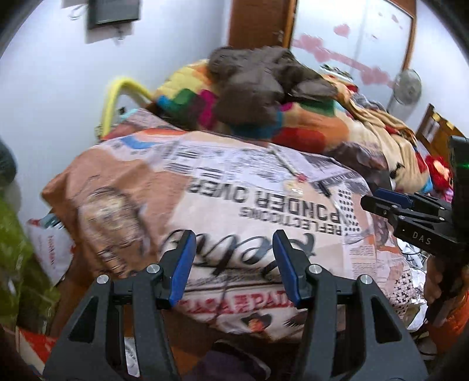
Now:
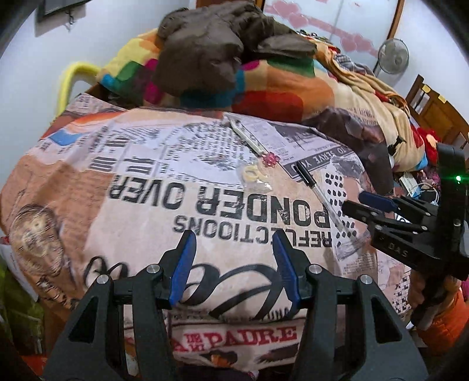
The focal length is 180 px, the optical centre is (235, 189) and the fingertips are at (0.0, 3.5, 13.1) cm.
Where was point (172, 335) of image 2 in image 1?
[225, 297]
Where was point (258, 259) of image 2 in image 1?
[294, 236]
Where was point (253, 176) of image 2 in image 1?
[291, 187]
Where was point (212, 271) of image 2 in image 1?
[266, 241]
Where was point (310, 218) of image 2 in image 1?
[327, 216]
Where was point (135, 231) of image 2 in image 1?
[212, 214]
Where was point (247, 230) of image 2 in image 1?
[288, 218]
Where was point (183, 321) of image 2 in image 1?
[237, 283]
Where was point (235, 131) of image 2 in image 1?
[278, 157]
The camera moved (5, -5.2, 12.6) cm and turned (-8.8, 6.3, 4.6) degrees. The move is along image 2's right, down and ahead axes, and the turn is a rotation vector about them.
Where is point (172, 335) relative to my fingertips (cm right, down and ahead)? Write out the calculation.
Match in image 1: (225, 297)
Lens distortion: too large to triangulate
Estimated depth ≈ 17.3 cm
Right of the camera ≈ -8.6 cm
Down from the camera ≈ 20.0 cm
Offset = (right, down, depth) - fingertips = (-8.6, 20.0, 17.3) - (0.0, 3.5, 13.1) = (-8.6, 16.5, 4.2) cm
Would closing now pinch that exact spot? no
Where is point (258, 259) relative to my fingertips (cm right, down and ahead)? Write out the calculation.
Match in image 1: (294, 236)
Lens distortion: small
Without the rotation = (294, 236) rotated by (8.8, -6.3, -4.6) degrees = (274, 203)
Shift in y = 203 - 259 = -56 px
Pixels from centre = 203 - 189 = 14 px
Depth = (focal length · move down - pixels from centre · move ahead) / shift = (180 · (-5.2) - 14 · 12.6) / (-56) = (-936 - 176.4) / (-56) = -1112.4 / (-56) = 19.9 cm
Right of the camera ≈ 2.7 cm
Down from the camera ≈ 8.2 cm
Offset = (right, down, depth) - fingertips = (2.7, 8.2, 19.9) - (0.0, 3.5, 13.1) = (2.7, 4.7, 6.8) cm
Would closing now pinch that exact spot? no
